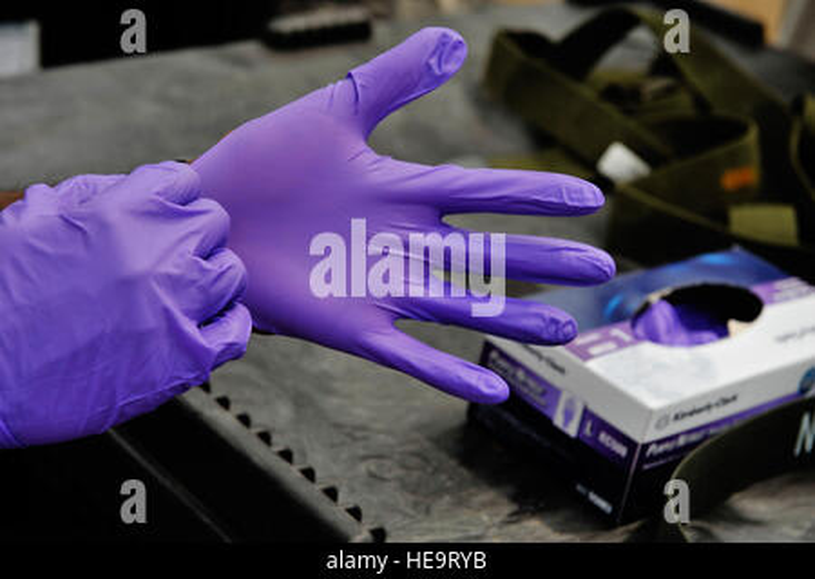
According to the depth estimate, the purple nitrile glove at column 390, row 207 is 0.697 metres from the camera.
